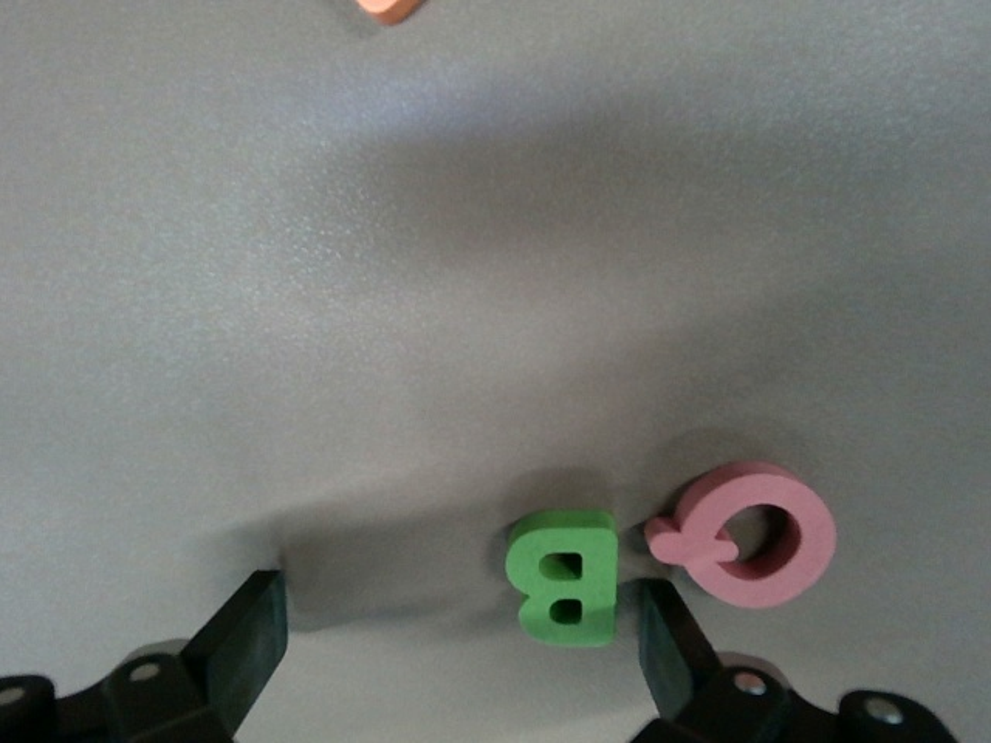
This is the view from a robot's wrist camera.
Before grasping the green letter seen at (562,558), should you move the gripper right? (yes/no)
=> yes
